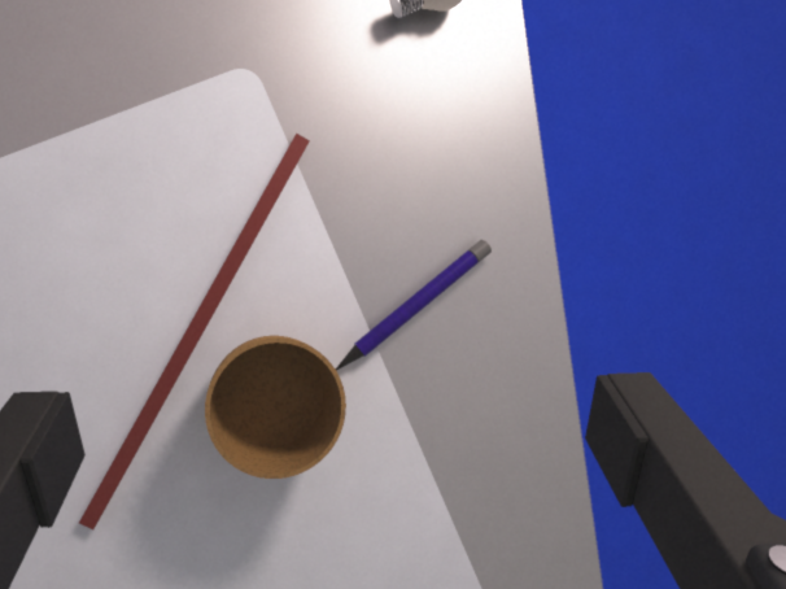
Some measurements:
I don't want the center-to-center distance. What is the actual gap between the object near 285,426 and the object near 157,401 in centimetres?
1.9

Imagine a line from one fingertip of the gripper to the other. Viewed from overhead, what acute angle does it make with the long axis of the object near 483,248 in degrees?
37

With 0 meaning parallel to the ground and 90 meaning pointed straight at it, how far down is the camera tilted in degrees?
76

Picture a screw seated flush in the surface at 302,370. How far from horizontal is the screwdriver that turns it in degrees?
90

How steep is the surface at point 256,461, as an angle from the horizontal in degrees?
88

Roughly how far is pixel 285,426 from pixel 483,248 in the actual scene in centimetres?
17.6

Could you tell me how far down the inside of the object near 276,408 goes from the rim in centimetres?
5.2

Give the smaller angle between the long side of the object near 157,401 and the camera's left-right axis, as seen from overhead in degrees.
61

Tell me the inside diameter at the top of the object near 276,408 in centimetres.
7.5

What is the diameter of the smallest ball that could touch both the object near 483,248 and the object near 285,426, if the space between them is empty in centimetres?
0.8

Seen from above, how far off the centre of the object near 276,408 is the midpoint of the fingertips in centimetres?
4.4

